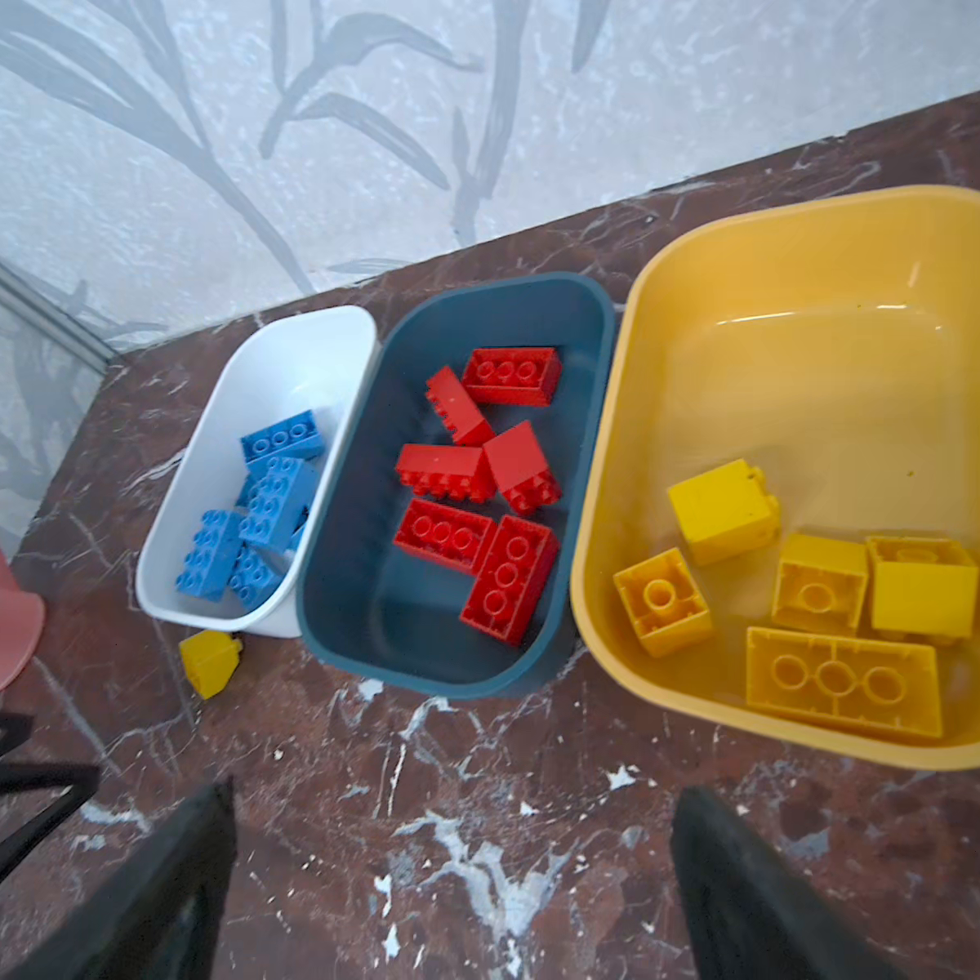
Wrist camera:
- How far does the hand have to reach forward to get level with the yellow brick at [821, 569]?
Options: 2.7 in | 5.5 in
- 5.5 in
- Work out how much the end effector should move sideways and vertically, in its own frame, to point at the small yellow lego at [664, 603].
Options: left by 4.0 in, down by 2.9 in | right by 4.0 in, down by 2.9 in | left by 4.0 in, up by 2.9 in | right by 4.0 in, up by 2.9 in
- right by 4.0 in, down by 2.9 in
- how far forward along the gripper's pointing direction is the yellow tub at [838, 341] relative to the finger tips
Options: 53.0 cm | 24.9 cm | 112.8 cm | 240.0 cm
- 24.9 cm
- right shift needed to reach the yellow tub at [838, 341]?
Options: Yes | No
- Yes
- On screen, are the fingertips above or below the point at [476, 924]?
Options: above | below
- above
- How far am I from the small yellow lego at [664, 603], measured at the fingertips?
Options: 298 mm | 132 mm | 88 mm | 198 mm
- 198 mm
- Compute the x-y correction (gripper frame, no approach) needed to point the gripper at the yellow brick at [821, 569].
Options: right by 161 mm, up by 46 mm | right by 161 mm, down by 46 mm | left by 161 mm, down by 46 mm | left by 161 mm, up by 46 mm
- right by 161 mm, down by 46 mm
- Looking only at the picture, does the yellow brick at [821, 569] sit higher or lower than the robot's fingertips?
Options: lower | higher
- higher
